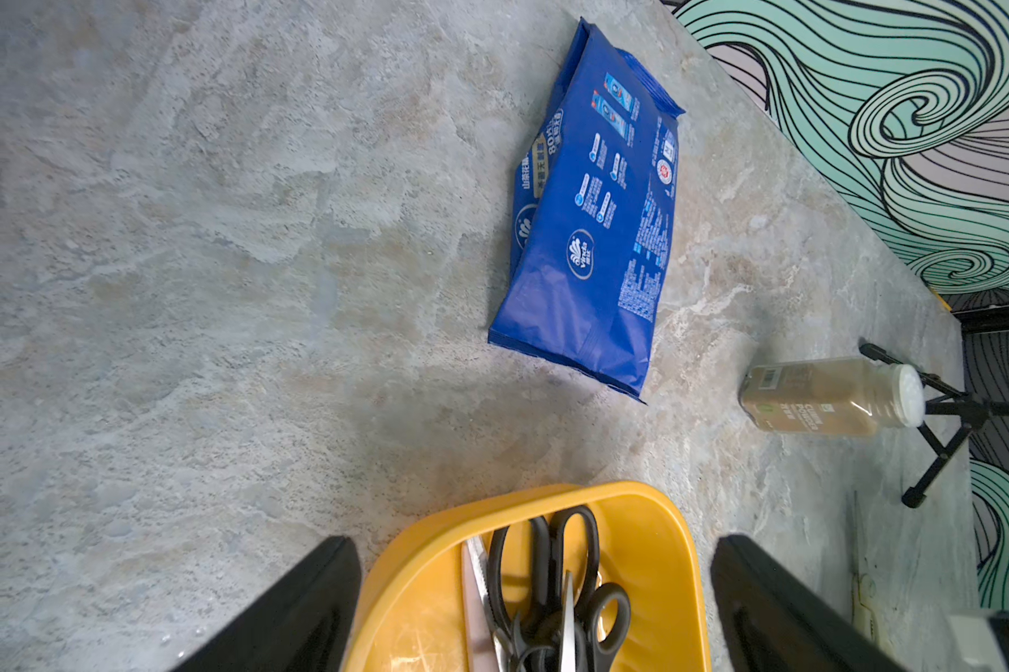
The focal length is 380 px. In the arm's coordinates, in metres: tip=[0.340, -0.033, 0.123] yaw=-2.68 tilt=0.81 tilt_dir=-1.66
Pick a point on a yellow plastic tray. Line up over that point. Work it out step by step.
Yellow plastic tray: at (409, 619)
Going straight down, the gripper lands at: (464, 510)
Error right in the picture ≈ -0.006 m
Error up in the picture ≈ -0.056 m
Picture right, in the arm's axes = (cos(yaw), sin(yaw)) = (cos(-2.68), sin(-2.68)) = (-0.895, -0.445)
Picture up, in the arm's axes = (-sin(yaw), cos(yaw)) = (0.445, -0.895)
Move = error right × picture right + error up × picture up = -0.006 × (-0.895, -0.445) + (-0.056) × (0.445, -0.895) = (-0.020, 0.053) m
Target = tip + move = (0.340, -0.033) + (-0.020, 0.053) = (0.320, 0.020) m
Length of the move = √((-0.020)² + 0.053²) = 0.057 m
Lined up to begin with (within 0.02 m)? 0.057 ≥ 0.02, so no
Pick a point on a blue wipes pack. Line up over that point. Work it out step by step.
Blue wipes pack: at (594, 190)
Going straight down, the gripper lands at: (464, 510)
Error right in the picture ≈ 0.081 m
Error up in the picture ≈ 0.158 m
Picture right, in the arm's axes = (cos(yaw), sin(yaw)) = (cos(-2.68), sin(-2.68)) = (-0.895, -0.445)
Picture up, in the arm's axes = (-sin(yaw), cos(yaw)) = (0.445, -0.895)
Move = error right × picture right + error up × picture up = 0.081 × (-0.895, -0.445) + 0.158 × (0.445, -0.895) = (-0.002, -0.177) m
Target = tip + move = (0.340, -0.033) + (-0.002, -0.177) = (0.338, -0.210) m
Length of the move = √((-0.002)² + (-0.177)²) = 0.177 m
Lined up to begin with (within 0.02 m)? 0.177 ≥ 0.02, so no
